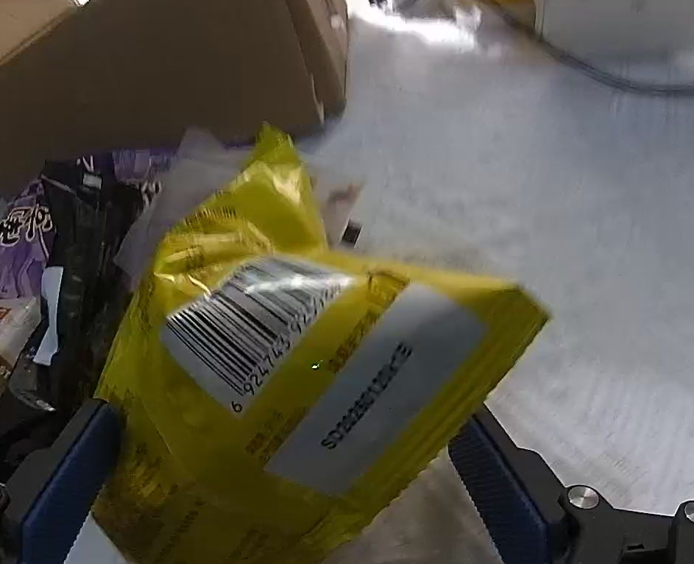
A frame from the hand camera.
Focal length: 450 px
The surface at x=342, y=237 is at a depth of 18.2 centimetres.
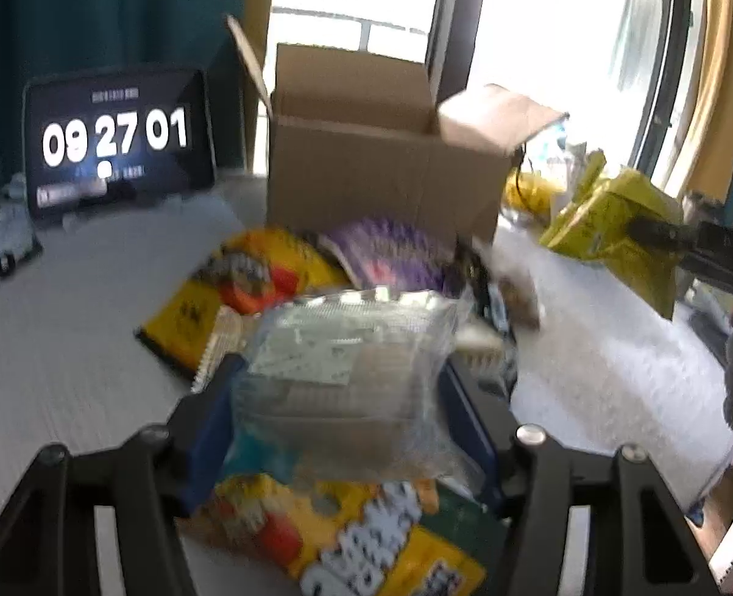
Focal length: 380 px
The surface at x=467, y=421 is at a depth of 8.8 centimetres.
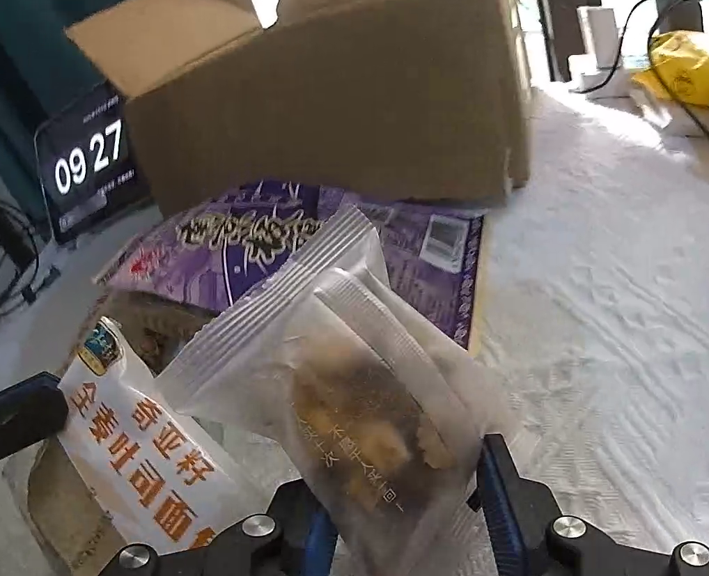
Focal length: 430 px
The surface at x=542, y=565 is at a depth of 6.1 centimetres.
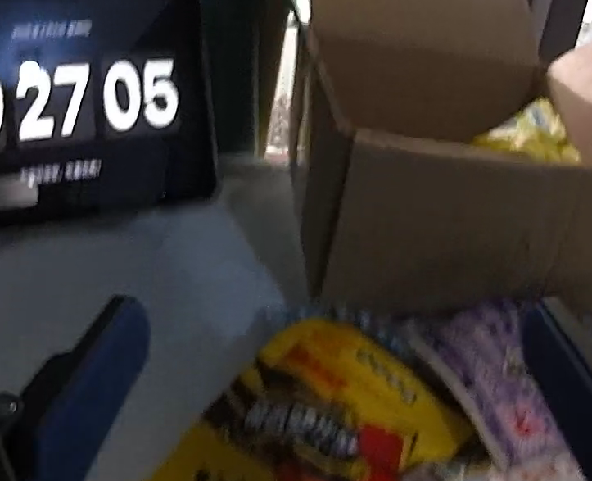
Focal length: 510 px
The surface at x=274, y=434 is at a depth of 21.2 centimetres.
